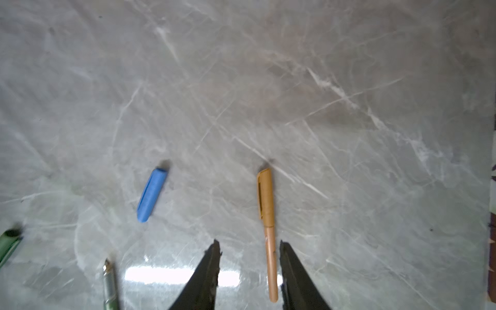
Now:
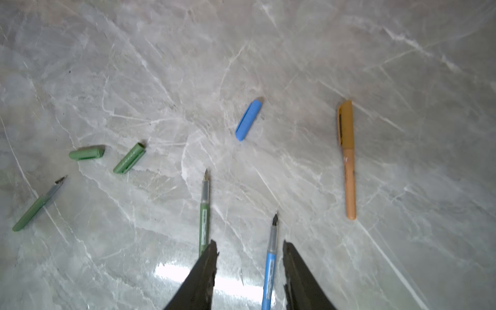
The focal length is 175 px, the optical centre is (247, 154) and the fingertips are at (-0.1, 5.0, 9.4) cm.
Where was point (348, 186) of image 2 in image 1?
[269, 268]
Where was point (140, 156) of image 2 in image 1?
[15, 245]
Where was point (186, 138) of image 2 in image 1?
[77, 217]
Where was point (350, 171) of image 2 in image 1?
[271, 251]
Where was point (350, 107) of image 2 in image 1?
[269, 178]
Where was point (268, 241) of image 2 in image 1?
out of view
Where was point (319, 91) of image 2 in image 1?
[236, 152]
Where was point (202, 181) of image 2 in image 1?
[105, 272]
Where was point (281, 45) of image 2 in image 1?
[187, 88]
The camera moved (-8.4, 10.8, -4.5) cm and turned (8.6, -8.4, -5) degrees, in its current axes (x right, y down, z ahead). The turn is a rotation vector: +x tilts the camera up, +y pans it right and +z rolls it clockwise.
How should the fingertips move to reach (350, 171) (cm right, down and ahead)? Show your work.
In image 1: (271, 251)
Lens distortion: small
Without the rotation = (271, 251) rotated by (-8.6, 8.4, 5) degrees = (291, 296)
Disparity in y = 296 − 171 = 125 px
Pixels from centre = 296 − 154 = 142 px
Depth = (focal length × move down − pixels from centre × move ahead) ÷ disparity = (175 × 10.8 − 142 × (-4.5)) ÷ 125 = (1890 − (-639)) ÷ 125 = 2529 ÷ 125 = 20.2 cm
Right of the camera = (x − centre x) × depth ÷ focal length = (350 − 247) × 20.2 ÷ 175 = 11.9 cm
Down from the camera = (y − centre y) × depth ÷ focal length = (171 − 154) × 20.2 ÷ 175 = 2.0 cm
From the fingertips = (right, down, depth) − fingertips = (11.9, 2.0, 20.2) − (-0.1, 5.0, 9.4) = (12.0, -3.0, 10.8) cm
Would closing now pinch that exact spot? no
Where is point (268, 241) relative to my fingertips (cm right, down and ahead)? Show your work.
In image 1: out of view, so can't triangulate
Estimated depth ≈ 22.8 cm
Right of the camera ≈ 2.8 cm
Down from the camera ≈ 10.6 cm
From the fingertips = (right, down, depth) − fingertips = (2.8, 10.6, 22.8) − (-0.1, 5.0, 9.4) = (2.9, 5.6, 13.4) cm
Would closing now pinch that exact spot? no
